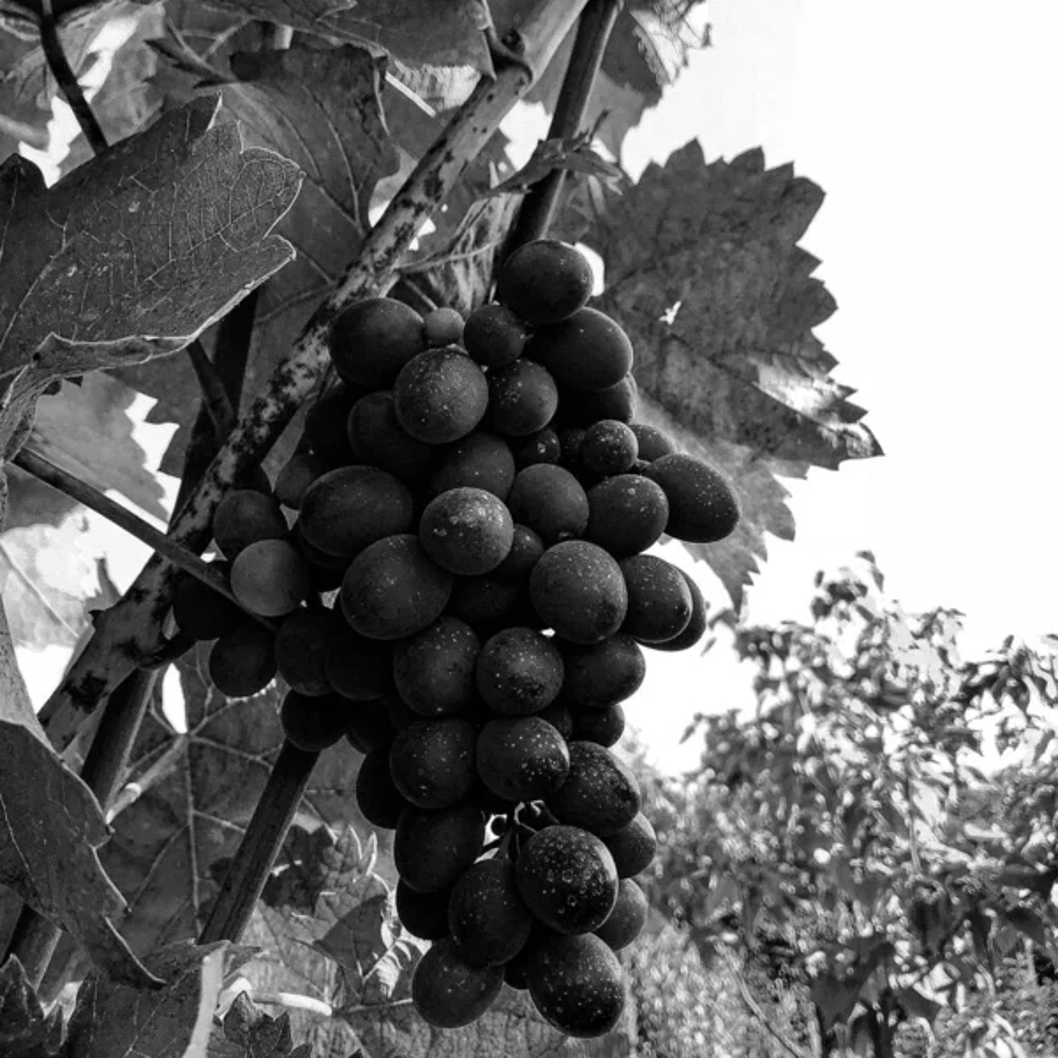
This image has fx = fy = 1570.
- the grape at (355, 510) width: 2.4 cm
- the twig at (126, 522) physical width: 0.4 cm
- max dimension of the twig at (126, 522): 6.3 cm
- est. distance the grape at (355, 510) to the bunch of grapes at (478, 621): 3.5 cm
- width across the bunch of grapes at (478, 621): 11.0 cm
